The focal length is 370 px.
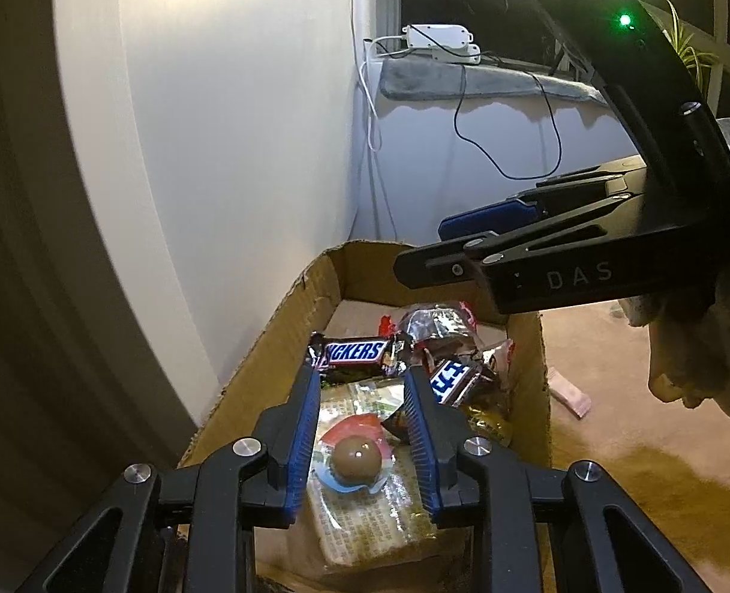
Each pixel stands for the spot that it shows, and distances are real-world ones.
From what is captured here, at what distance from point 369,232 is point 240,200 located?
0.625 m

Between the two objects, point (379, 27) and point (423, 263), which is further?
point (379, 27)

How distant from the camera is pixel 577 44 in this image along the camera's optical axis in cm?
7.7

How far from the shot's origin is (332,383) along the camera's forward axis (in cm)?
25.3

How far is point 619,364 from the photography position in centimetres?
27.3

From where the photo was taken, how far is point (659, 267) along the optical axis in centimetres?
7.7

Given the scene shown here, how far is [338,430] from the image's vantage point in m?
0.181

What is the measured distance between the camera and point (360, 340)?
0.853 feet

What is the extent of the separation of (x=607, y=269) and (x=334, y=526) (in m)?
0.154

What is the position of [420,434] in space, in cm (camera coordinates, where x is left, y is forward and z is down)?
(-1.4, 8.8, 3.5)

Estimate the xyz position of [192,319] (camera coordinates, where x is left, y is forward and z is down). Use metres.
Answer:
(0.094, 0.185, 0.013)

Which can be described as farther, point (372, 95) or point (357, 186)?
point (357, 186)

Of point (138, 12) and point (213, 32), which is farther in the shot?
point (213, 32)

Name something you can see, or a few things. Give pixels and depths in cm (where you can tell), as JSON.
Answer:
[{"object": "flat printed packet", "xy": [369, 520], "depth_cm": 15.1}, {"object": "small pink wrapper", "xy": [570, 394], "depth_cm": 25.0}, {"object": "open cardboard box", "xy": [285, 328], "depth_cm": 24.9}, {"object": "clear blister", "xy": [354, 463]}]

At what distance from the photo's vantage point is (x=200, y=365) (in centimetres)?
18.0

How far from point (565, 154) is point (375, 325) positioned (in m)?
0.630

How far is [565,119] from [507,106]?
0.133 metres

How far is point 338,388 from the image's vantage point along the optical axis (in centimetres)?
21.3
